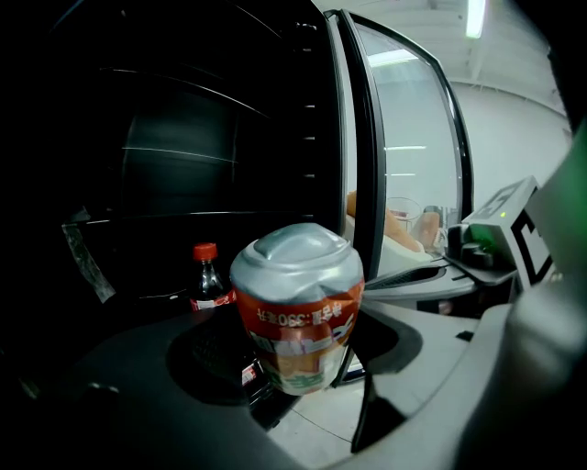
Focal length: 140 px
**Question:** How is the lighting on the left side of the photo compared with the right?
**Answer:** The left side is very dark, while the right side is much brighter.

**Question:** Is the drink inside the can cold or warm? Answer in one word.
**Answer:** Unknown

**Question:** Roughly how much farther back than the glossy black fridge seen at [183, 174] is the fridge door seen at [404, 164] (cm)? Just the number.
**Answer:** 121.9

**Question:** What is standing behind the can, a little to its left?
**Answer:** A dark bottle with a red cap

